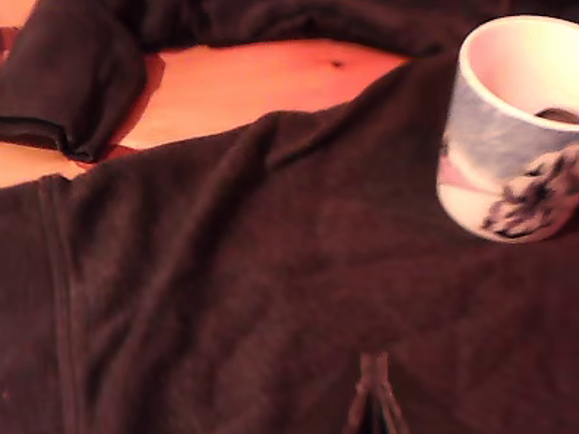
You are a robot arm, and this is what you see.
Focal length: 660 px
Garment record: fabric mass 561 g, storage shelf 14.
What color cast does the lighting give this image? A warm, reddish-orange cast
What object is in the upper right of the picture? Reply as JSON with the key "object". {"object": "mug"}
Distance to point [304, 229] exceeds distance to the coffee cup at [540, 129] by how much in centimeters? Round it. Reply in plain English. It's 5 cm deeper.
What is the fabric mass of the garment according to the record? 561 g
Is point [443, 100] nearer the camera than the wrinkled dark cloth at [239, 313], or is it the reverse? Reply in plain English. Looks like the wrinkled dark cloth at [239, 313].
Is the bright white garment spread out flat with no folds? No, the garment is dark brown or black and has visible folds.
